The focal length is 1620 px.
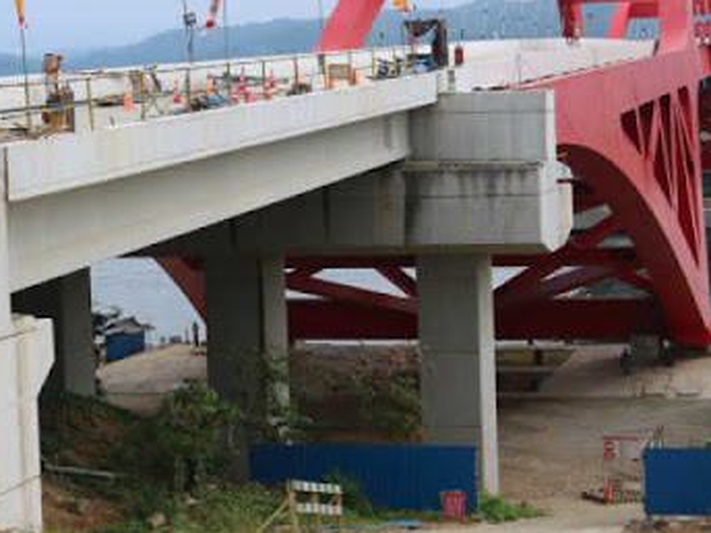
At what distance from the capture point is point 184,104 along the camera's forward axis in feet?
65.9

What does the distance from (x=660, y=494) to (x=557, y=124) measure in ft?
27.6

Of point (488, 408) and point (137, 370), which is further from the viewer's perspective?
point (137, 370)

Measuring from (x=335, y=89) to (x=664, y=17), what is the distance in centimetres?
2527

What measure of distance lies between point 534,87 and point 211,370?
7.63 m

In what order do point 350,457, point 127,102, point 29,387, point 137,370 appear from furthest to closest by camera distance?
1. point 137,370
2. point 350,457
3. point 127,102
4. point 29,387

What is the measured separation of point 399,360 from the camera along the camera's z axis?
43239 millimetres

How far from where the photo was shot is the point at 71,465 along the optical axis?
23.3 m

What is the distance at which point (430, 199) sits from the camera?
2653 centimetres

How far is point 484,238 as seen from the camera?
2628 centimetres

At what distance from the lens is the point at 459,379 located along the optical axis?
27471mm

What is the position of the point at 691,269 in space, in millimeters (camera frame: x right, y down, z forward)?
(8999, 82, 43332)

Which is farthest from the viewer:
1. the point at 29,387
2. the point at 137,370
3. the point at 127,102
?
the point at 137,370

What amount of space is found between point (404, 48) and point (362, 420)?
26.4 ft

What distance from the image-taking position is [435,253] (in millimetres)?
27192

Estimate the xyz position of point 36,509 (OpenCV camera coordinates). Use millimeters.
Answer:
(-2861, 2173, 14650)

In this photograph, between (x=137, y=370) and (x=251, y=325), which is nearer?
(x=251, y=325)

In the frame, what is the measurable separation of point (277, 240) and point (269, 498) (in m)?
6.53

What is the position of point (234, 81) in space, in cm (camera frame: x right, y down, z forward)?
(-176, -269, 2344)

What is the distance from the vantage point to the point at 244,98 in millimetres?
20877

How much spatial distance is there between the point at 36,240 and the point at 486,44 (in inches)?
1498

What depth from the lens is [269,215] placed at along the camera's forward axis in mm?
27161

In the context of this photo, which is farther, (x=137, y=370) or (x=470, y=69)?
(x=137, y=370)
